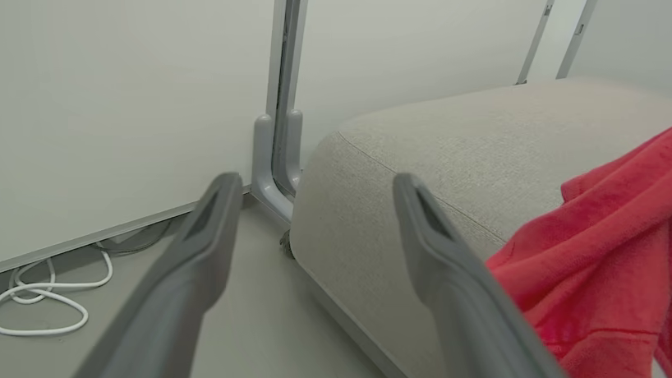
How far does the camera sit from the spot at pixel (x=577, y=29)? About 136.0 centimeters from the camera.
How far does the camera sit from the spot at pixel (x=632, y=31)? About 122.7 centimeters from the camera.
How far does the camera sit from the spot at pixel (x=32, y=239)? About 61.5 centimeters from the camera.
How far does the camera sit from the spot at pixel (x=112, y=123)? About 60.7 centimeters from the camera.
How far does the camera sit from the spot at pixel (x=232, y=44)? About 67.7 centimeters from the camera.
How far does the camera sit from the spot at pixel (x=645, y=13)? About 118.4 centimeters from the camera.
